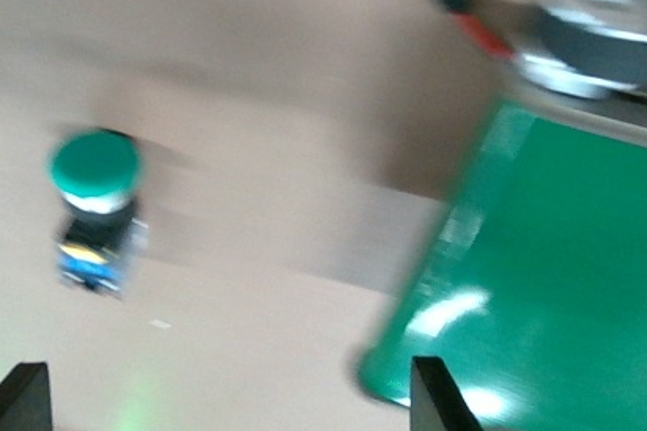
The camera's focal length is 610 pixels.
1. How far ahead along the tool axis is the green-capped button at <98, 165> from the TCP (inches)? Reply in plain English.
The along-axis distance from the fingertips to the green-capped button at <98, 165> works out to 3.9 inches.
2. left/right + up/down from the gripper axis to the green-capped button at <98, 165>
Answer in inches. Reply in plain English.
The sideways and vertical offset from the gripper's axis to the green-capped button at <98, 165> is 2.5 inches left and 1.7 inches up.
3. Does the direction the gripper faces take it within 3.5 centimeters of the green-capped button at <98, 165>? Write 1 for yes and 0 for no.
0
